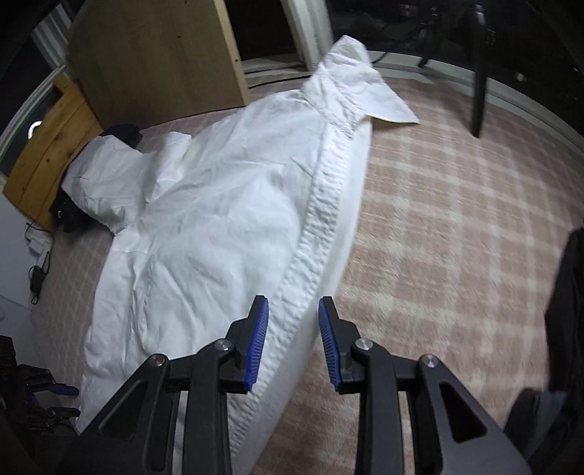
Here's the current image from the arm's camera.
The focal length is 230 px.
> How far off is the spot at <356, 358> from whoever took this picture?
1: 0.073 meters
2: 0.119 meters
1: 0.073 meters
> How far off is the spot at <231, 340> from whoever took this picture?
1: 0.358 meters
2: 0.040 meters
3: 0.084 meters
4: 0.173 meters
3: 0.084 meters
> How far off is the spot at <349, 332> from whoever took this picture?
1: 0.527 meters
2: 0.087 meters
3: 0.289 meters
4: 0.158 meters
2: 0.087 meters
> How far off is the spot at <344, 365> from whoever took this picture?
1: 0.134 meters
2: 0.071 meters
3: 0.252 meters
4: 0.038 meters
2: 0.071 meters
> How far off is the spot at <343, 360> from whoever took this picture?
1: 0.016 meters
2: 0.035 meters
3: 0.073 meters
3: 0.073 meters
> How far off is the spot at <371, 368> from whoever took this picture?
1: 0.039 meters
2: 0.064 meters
2: 0.064 meters
